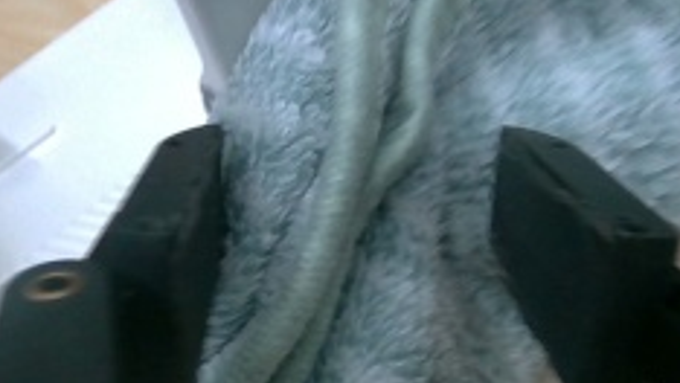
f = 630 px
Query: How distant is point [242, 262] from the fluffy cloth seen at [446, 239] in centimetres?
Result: I get 3.3cm.
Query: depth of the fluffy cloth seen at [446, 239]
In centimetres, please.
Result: It's roughly 10.5cm from the lens.
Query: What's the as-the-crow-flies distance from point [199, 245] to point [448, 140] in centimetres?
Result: I'd say 5.0cm.
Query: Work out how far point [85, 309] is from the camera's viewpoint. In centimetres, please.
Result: It's 6.1cm away.
